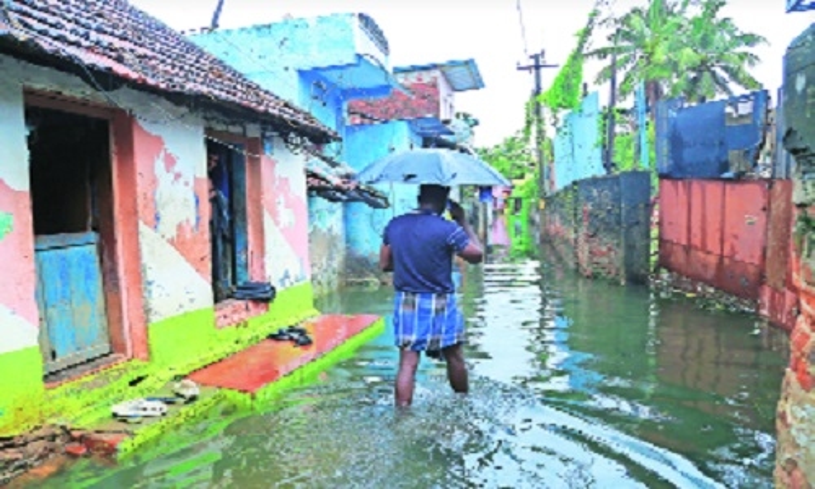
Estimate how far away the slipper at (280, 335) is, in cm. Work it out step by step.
Edge pixels: (267, 336), (291, 336)
Real size parallel to the image plane ≈ 29.7 cm
Size in pixels = 291 − 267 = 24 px
Focal length ≈ 650 px
Depth = focal length × real size / size in pixels = 650 × 29.7 / 24 = 804.4 cm
